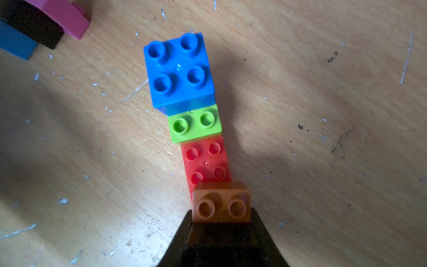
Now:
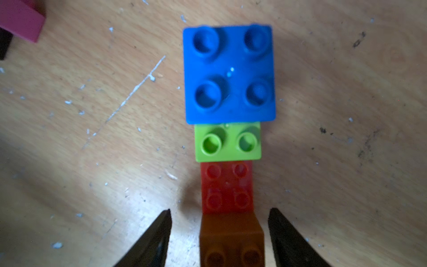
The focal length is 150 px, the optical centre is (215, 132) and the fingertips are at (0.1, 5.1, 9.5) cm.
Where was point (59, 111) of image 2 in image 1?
[87, 90]
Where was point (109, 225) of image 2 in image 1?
[110, 189]
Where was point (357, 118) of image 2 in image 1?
[331, 120]
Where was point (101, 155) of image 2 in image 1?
[113, 128]
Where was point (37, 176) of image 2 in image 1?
[59, 140]
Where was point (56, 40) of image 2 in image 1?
[94, 39]
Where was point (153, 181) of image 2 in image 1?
[152, 154]
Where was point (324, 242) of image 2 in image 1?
[299, 228]
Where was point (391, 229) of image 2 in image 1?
[363, 224]
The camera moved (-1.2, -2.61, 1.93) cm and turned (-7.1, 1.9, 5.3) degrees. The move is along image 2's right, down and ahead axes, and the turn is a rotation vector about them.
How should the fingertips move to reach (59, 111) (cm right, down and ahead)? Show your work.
Match in image 1: (87, 90)
Lens distortion: small, but non-square pixels can throw off triangulation
Estimated depth ≈ 10.7 cm
Right of the camera = (x - centre x) · depth / focal length = (59 - 215) · 10.7 / 150 = -11.1 cm
Down from the camera = (y - centre y) · depth / focal length = (111 - 132) · 10.7 / 150 = -1.5 cm
Offset = (right, down, depth) - fingertips = (-11.1, -1.5, 10.7) - (0.1, 5.1, 9.5) = (-11.2, -6.6, 1.2) cm
If I closed now, would that point be between the fingertips? no
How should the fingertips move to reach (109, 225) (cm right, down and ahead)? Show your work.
Match in image 1: (110, 189)
Lens distortion: small
Corrected for the turn = (110, 189) rotated by (7.1, -1.9, -5.3) degrees = (112, 179)
Shift in y = 179 - 225 = -46 px
Pixels from centre = 179 - 132 = 47 px
Depth = (focal length · move down - pixels from centre · move ahead) / shift = (150 · (-2.61) - 47 · 1.93) / (-46) = (-391.5 - 90.71) / (-46) = -482.21 / (-46) = 10.5 cm
Right of the camera ≈ -7.5 cm
Down from the camera ≈ 6.1 cm
Offset = (right, down, depth) - fingertips = (-7.5, 6.1, 10.5) - (0.1, 5.1, 9.5) = (-7.6, 1.0, 1.0) cm
If I closed now, would that point be between the fingertips? no
